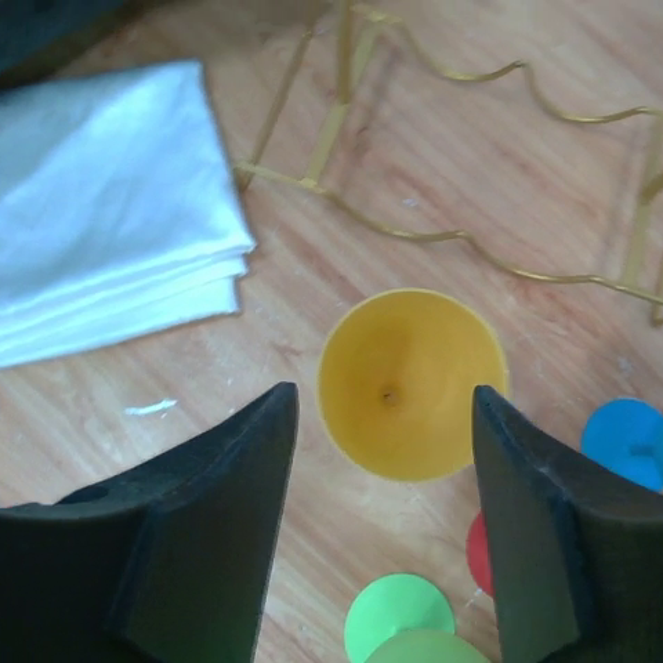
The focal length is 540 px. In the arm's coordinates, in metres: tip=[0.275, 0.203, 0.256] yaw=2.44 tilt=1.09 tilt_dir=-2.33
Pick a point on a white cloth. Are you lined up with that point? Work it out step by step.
White cloth: pixel (111, 238)
Spot straight below the gripper: (364, 420)
Offset right in the picture ≈ -0.174 m
Offset up in the picture ≈ 0.127 m
Picture right, in the arm's axes = (cos(yaw), sin(yaw)) = (cos(2.44), sin(2.44)) = (-0.764, 0.645)
Picture up, in the arm's axes = (-sin(yaw), cos(yaw)) = (-0.645, -0.764)
Move = offset right × picture right + offset up × picture up = -0.174 × (-0.764, 0.645) + 0.127 × (-0.645, -0.764) = (0.051, -0.209) m
New position = tip + move = (0.275, 0.203) + (0.051, -0.209) = (0.326, -0.006) m
Length of the move = √(0.051² + (-0.209)²) = 0.215 m
Lined up (within 0.02 m)? 0.215 ≥ 0.02, so no
